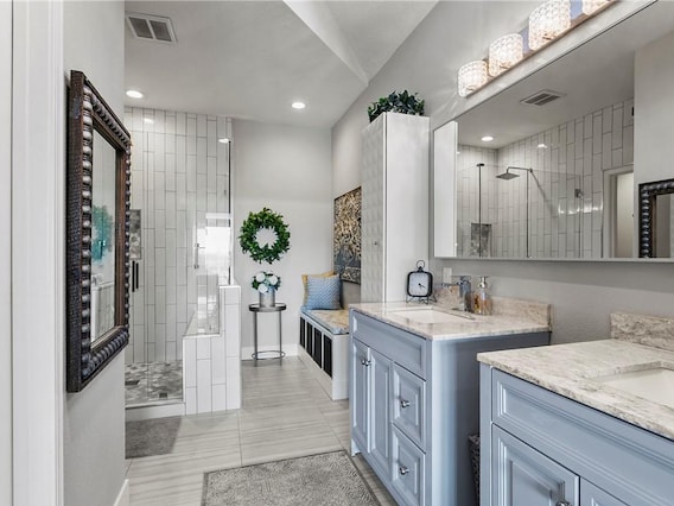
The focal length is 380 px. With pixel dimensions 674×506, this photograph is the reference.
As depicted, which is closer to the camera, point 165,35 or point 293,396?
point 165,35

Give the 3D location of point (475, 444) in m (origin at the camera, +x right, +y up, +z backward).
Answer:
(0.52, -0.72, -1.42)

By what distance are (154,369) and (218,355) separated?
3.34 ft

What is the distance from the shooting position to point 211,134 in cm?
432

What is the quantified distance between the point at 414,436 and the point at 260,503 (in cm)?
87

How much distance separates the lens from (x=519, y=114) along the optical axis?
1.80 metres

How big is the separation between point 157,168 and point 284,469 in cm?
328

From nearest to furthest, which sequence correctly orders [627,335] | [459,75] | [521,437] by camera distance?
[521,437] < [627,335] < [459,75]

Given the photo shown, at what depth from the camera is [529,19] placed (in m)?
1.67

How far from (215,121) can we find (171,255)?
1570 mm

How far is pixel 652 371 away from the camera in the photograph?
1.08 m

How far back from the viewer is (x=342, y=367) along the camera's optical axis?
127 inches

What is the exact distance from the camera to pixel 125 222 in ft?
5.70

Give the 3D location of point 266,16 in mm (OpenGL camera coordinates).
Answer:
(-457, 1541, -2514)

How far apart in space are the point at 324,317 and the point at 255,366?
1052 mm

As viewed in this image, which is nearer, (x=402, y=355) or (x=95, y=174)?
(x=95, y=174)

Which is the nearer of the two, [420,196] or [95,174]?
[95,174]

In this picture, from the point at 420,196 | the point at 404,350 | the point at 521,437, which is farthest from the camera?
the point at 420,196

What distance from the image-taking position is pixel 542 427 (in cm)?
96

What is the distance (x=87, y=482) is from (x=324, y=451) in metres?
1.34

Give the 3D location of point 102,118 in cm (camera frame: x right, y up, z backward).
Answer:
(-82, 47, -136)

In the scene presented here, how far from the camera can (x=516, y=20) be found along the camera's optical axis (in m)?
1.80

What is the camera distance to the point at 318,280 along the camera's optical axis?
14.4 feet
